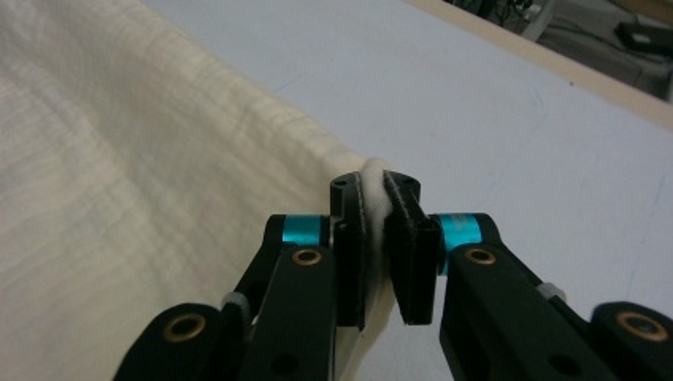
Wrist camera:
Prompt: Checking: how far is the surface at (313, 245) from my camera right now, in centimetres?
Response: Around 7.2cm.

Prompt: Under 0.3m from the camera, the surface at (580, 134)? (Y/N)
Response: Y

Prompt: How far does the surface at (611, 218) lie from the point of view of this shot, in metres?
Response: The depth is 0.175m.

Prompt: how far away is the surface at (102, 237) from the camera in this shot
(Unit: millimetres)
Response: The camera is 146mm from the surface at (102, 237).

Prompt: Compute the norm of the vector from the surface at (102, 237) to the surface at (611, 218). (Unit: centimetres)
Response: Straight line: 24.2cm.

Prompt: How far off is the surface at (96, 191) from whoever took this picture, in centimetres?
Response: Around 15.8cm.

